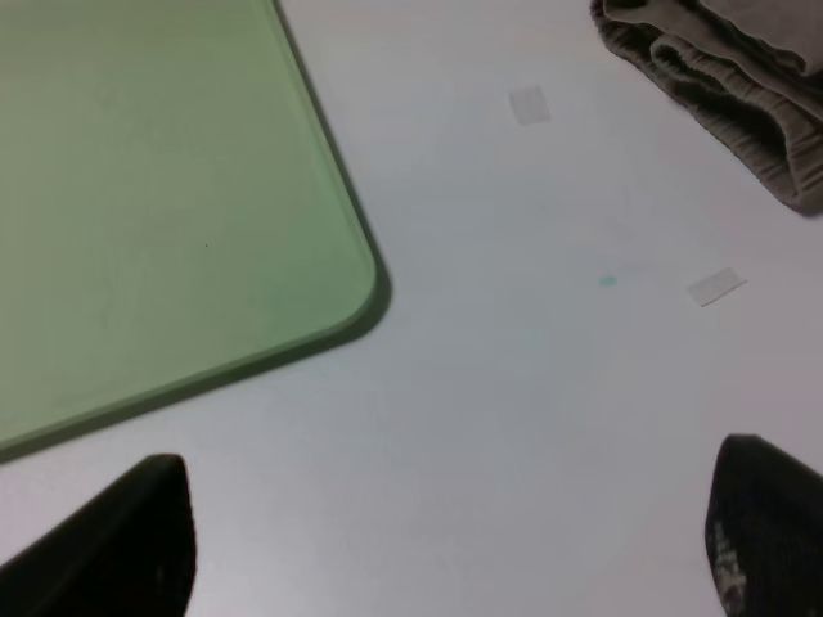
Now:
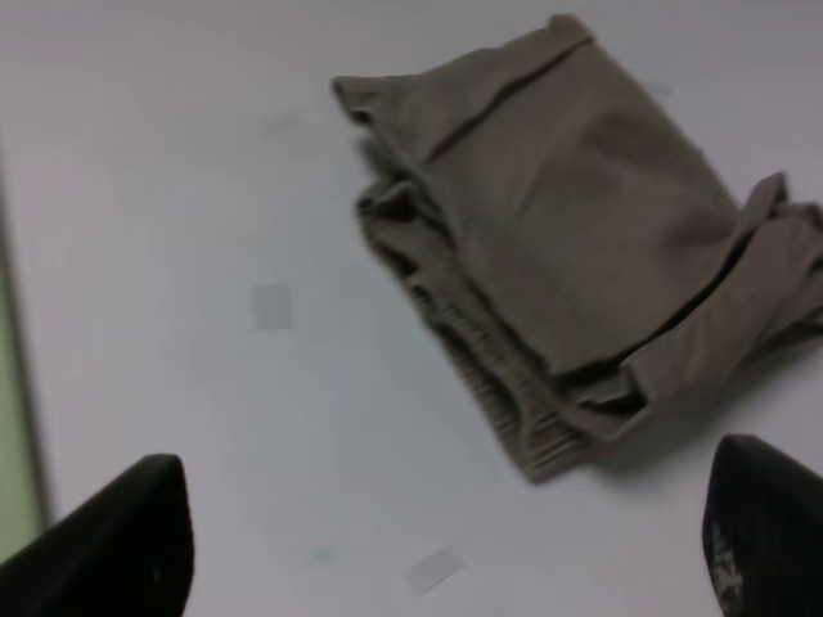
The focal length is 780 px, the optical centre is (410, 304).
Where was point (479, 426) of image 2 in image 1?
[740, 173]
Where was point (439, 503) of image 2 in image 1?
[707, 238]
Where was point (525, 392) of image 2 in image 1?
[783, 111]
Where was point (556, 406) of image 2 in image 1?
[818, 118]
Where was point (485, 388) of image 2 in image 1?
[744, 139]
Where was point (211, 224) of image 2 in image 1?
[465, 51]
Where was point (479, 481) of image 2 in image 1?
[746, 218]
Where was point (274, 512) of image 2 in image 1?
[551, 256]
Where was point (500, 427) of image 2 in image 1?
[765, 171]
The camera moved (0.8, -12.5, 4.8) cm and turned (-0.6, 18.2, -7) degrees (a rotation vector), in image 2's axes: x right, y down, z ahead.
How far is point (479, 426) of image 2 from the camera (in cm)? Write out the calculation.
Match in image 1: (740, 173)
Lens distortion: small
Corrected for the turn = (740, 173) rotated by (0.6, -18.2, 7) degrees = (488, 199)
Parallax in y = 199 - 426 = -227 px
Pixels from centre = 199 - 304 = -105 px
Depth = (focal length × move down - pixels from centre × move ahead) / parallax = (780 × (-12.5) - (-105) × 4.8) / (-227) = (-9750 - (-504)) / (-227) = -9246 / (-227) = 40.7 cm
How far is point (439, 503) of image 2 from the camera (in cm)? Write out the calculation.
Match in image 1: (707, 238)
Lens distortion: small
Corrected for the turn = (707, 238) rotated by (0.6, -18.2, 7) degrees = (453, 254)
Parallax in y = 254 - 503 = -249 px
Pixels from centre = 254 - 304 = -50 px
Depth = (focal length × move down - pixels from centre × move ahead) / parallax = (780 × (-12.5) - (-50) × 4.8) / (-249) = (-9750 - (-240)) / (-249) = -9510 / (-249) = 38.2 cm
